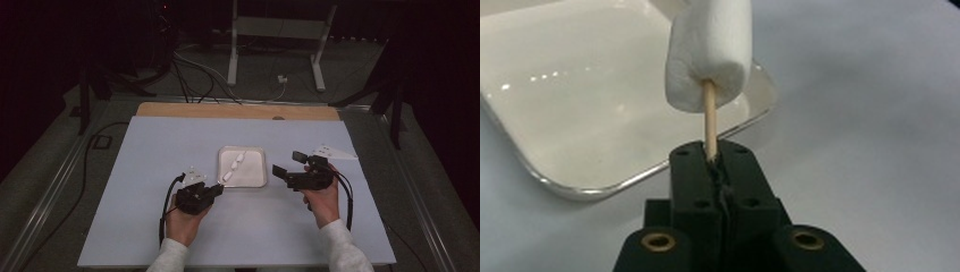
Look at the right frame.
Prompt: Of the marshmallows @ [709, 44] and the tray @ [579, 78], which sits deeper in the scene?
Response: tray

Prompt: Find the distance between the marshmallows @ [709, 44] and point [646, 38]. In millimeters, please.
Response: 163

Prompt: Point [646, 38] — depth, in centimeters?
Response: 26.4

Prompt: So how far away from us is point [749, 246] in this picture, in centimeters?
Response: 7.7

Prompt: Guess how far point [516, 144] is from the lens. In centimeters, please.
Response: 16.4

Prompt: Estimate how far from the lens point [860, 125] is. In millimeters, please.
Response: 283

